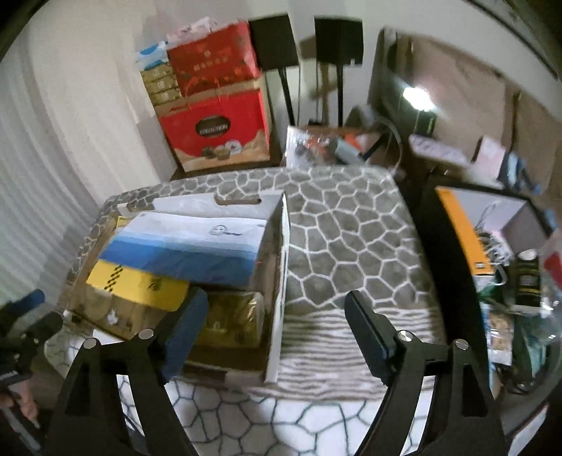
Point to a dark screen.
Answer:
[397,98]

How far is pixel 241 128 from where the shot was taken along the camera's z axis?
0.610 metres

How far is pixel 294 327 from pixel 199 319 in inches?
4.82

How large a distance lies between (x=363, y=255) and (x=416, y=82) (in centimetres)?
80.0

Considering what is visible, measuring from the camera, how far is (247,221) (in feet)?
0.759

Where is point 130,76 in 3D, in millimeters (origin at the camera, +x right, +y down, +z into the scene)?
(-495, -532, 460)

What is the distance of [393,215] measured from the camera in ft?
0.852

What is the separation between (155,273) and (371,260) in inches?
8.73

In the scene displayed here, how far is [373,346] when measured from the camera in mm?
71

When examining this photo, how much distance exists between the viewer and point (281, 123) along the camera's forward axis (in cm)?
100.1

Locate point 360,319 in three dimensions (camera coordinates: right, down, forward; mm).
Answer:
(38, 39, 87)

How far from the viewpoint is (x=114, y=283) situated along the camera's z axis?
16.2cm

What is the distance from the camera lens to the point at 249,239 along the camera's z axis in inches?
8.24

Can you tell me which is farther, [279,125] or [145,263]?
[279,125]

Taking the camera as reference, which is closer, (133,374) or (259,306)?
(133,374)

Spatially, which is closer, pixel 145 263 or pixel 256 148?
pixel 145 263

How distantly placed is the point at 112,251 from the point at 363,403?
0.947ft

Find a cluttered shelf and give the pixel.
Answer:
(509, 267)

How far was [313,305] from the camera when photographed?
0.202 metres
